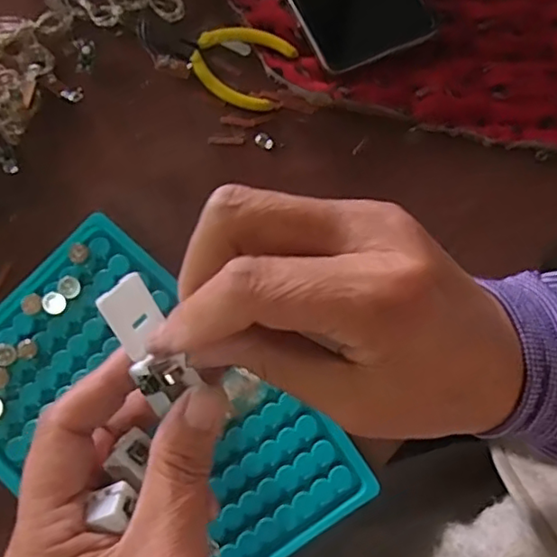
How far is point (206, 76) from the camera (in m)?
0.373
